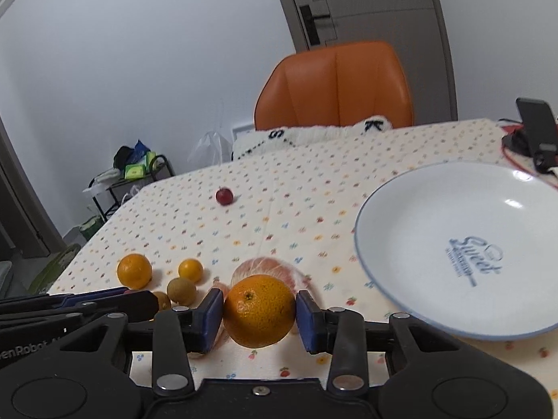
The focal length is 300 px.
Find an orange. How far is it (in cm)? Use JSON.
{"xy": [260, 310], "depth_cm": 12.5}
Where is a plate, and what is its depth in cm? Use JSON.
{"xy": [405, 215], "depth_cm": 24.6}
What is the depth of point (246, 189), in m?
0.433
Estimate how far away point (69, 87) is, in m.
1.705
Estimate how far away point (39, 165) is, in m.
2.135
